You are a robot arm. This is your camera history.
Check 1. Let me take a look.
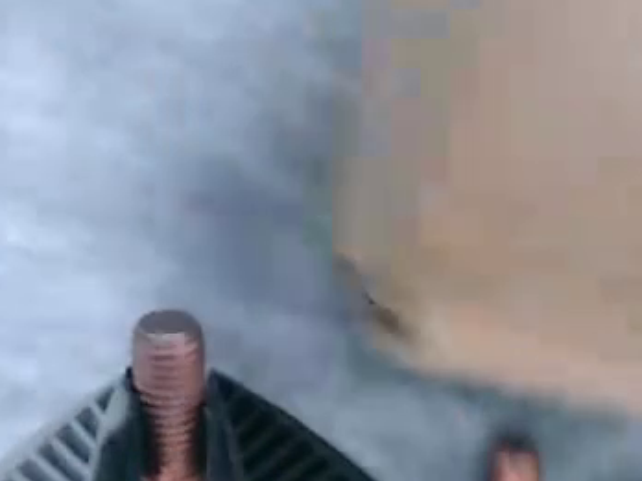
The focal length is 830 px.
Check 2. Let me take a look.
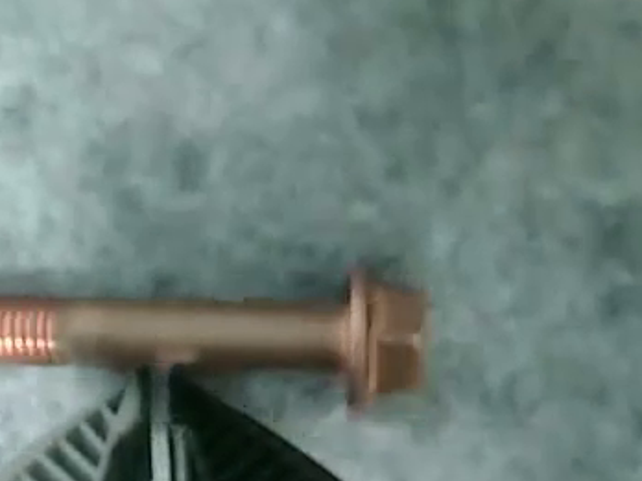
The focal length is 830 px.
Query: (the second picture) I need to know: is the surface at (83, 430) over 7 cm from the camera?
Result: Yes.
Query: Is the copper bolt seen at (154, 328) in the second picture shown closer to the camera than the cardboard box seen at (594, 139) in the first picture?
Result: Yes.
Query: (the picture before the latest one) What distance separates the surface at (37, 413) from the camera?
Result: 14.4 cm.
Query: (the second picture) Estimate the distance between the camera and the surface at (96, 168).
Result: 12.4 cm.
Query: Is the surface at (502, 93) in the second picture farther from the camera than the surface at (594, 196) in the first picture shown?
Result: No.
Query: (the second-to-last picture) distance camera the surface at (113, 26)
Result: 13.2 cm.
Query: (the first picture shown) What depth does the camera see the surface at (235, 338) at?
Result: 14.7 cm.
